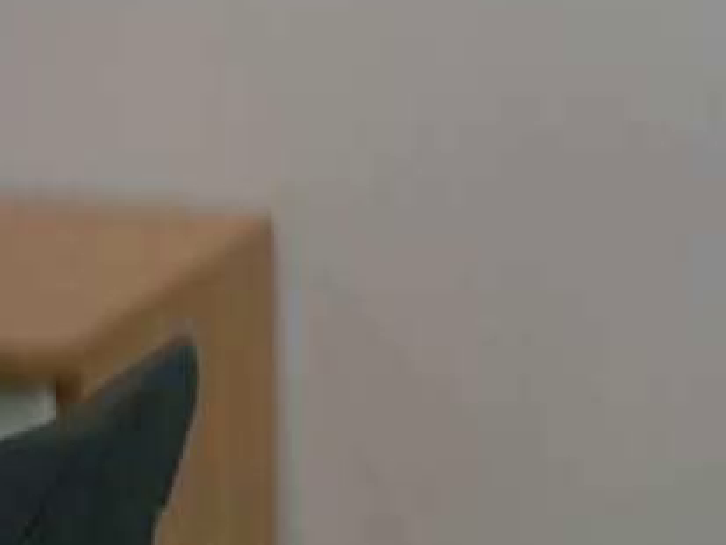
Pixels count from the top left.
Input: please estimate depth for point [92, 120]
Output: 68.4 cm
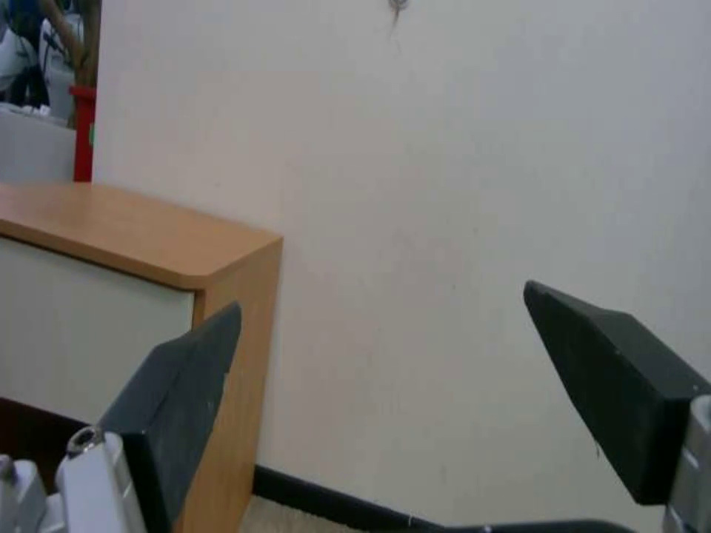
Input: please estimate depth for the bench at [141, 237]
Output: 43.0 cm
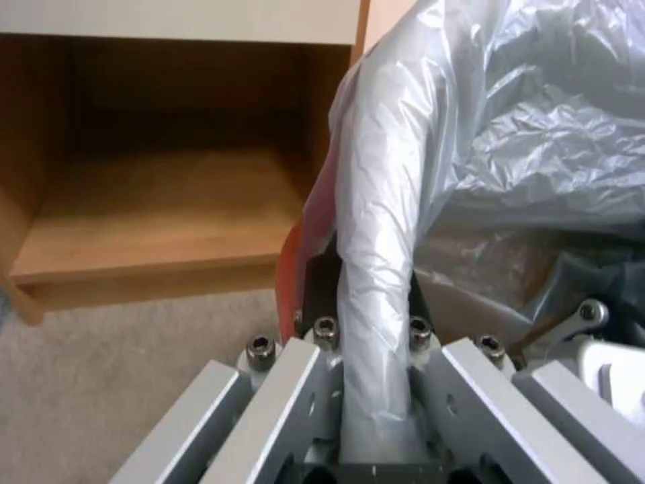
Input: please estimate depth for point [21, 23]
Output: 18.5 cm
